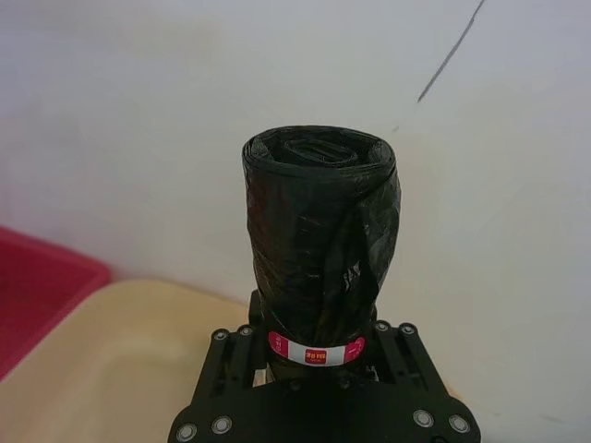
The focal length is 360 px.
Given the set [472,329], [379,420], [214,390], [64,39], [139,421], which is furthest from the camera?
[472,329]

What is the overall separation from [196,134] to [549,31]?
0.251m

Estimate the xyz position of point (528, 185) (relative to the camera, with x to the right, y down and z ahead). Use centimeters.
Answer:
(17.3, -2.7, 26.8)

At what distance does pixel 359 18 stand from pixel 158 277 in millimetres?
291

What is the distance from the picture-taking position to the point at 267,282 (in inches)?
4.76

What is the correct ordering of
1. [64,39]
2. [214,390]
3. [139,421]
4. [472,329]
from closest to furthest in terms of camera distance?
[214,390] < [64,39] < [139,421] < [472,329]

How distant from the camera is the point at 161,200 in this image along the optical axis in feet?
1.078

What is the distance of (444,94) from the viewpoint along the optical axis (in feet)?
0.816

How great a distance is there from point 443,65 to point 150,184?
252 millimetres

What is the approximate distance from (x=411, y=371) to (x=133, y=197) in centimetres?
28.8

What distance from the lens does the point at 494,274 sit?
0.309m

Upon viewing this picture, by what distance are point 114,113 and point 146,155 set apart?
0.041 meters

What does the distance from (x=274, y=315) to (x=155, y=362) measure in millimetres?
276

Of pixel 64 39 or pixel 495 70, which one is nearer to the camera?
pixel 495 70

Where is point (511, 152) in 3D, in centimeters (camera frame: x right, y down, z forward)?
(15.4, -5.0, 26.0)

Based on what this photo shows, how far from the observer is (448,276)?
1.044 ft

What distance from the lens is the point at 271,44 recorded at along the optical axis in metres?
0.252

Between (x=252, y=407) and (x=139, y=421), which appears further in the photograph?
(x=139, y=421)

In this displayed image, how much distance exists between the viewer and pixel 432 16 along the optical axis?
228 millimetres

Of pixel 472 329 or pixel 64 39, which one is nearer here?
pixel 64 39

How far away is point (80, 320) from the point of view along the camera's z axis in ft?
0.961

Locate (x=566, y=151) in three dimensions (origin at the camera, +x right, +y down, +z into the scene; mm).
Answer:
(188, -49, 251)

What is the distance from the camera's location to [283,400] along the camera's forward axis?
0.106 m
